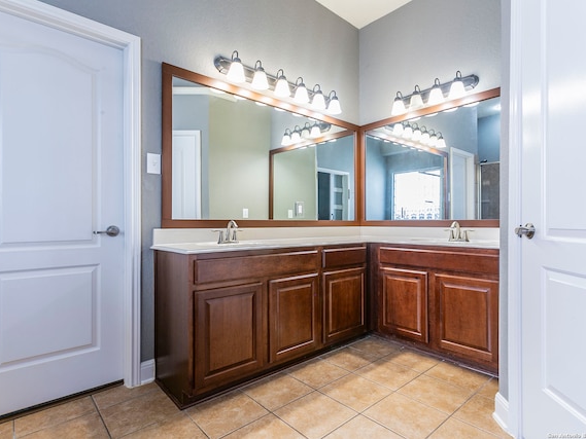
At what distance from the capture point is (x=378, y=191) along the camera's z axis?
3.21 metres

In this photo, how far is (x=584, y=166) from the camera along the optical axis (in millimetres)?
1093

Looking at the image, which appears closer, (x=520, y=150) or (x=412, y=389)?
(x=520, y=150)

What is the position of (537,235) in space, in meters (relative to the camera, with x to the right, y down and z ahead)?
(1.00, 0.07, 1.32)

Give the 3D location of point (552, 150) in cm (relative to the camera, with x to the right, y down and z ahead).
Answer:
(100, -27, 123)

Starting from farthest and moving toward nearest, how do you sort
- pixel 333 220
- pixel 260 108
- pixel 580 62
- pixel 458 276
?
1. pixel 333 220
2. pixel 260 108
3. pixel 458 276
4. pixel 580 62

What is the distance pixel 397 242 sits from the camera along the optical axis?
2536 mm

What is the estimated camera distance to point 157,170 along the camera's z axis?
2.10 metres

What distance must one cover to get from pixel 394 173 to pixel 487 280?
1392 mm

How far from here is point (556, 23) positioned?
4.01ft

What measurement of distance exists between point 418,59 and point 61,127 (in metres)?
2.76

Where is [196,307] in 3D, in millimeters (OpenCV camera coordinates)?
(-503, 463, 1750)

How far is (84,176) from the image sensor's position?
1936mm

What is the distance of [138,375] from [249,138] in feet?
5.79

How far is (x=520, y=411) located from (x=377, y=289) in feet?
4.36

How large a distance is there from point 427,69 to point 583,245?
7.33ft

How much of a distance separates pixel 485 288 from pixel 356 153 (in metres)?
1.82

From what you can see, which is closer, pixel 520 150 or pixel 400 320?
pixel 520 150

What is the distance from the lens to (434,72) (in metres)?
2.79

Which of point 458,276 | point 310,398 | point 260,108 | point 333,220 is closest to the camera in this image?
point 310,398

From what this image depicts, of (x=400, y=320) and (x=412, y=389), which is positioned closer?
(x=412, y=389)

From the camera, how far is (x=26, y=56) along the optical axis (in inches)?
69.7

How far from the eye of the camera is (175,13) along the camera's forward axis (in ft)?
7.13
